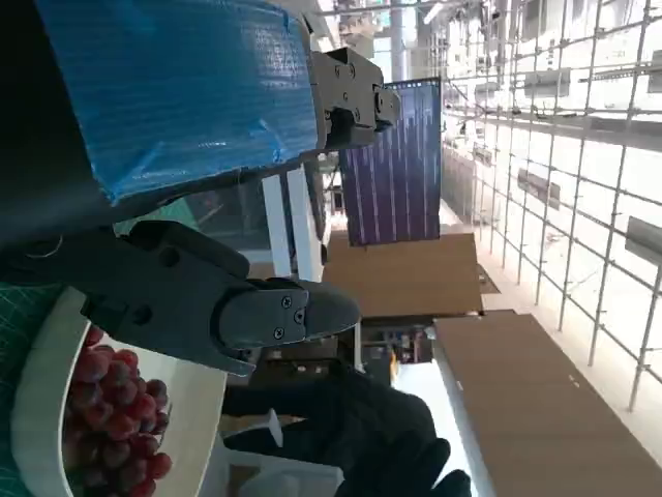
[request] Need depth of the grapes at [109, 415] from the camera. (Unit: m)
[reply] 0.26
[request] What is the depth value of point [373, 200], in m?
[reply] 1.43
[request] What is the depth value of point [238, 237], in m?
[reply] 1.58
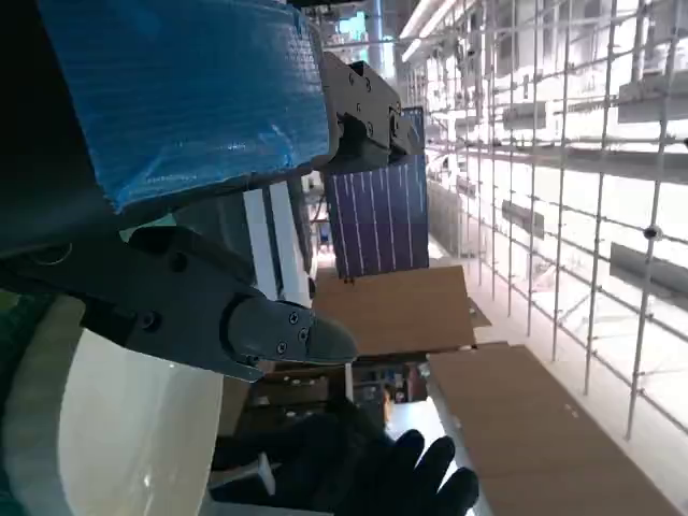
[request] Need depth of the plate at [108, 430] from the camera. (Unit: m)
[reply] 0.35
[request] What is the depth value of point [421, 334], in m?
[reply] 3.23
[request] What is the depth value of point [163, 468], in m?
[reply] 0.39
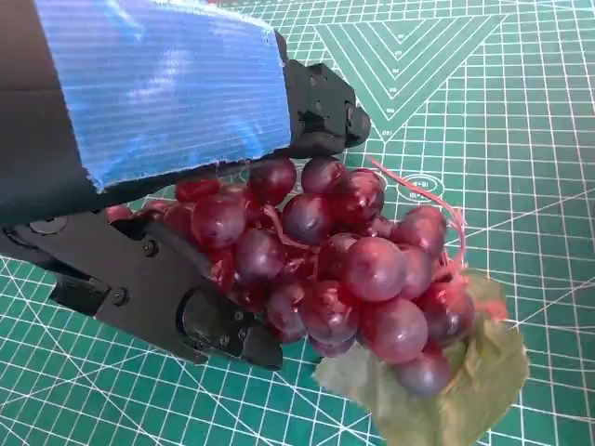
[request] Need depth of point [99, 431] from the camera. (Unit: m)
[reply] 0.16
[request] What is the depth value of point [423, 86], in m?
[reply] 0.24
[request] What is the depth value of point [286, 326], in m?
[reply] 0.12
